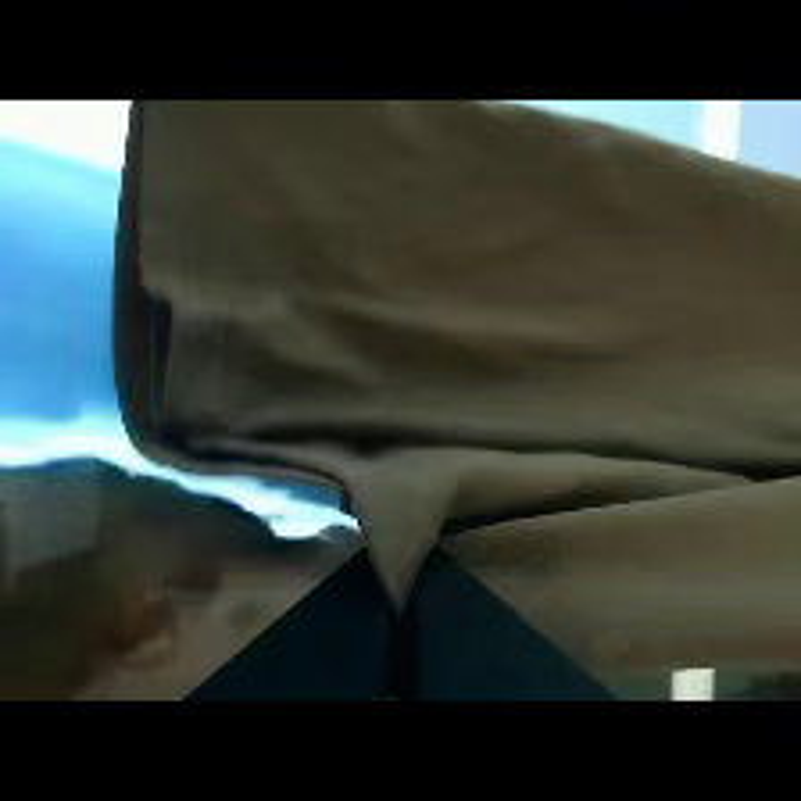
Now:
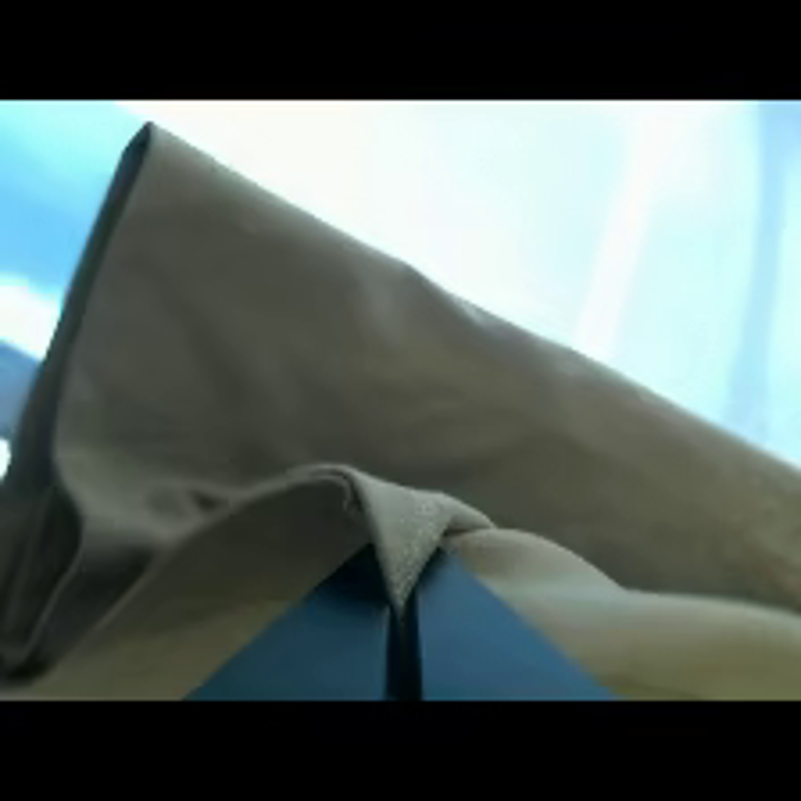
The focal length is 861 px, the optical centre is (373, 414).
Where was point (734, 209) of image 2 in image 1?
out of view
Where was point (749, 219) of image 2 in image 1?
out of view
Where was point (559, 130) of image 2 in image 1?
out of view
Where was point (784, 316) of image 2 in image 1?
out of view
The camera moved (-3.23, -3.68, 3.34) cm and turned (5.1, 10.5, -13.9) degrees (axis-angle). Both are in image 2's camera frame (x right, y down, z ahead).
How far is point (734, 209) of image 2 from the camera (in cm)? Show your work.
Same point in image 1: out of view, so can't triangulate
Depth ≈ 47.3 cm
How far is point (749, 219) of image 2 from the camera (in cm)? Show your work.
Same point in image 1: out of view, so can't triangulate
Depth ≈ 48.0 cm
